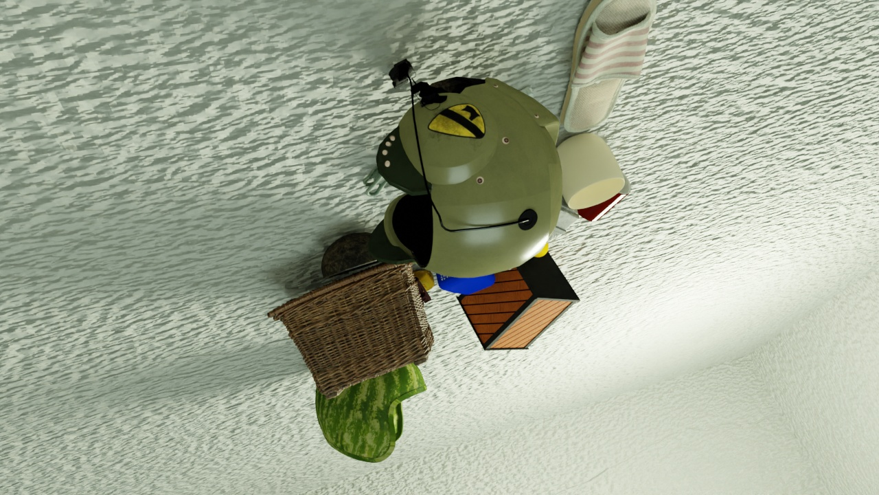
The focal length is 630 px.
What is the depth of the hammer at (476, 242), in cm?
100.9
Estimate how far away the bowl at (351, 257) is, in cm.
103.3
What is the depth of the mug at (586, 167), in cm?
101.3
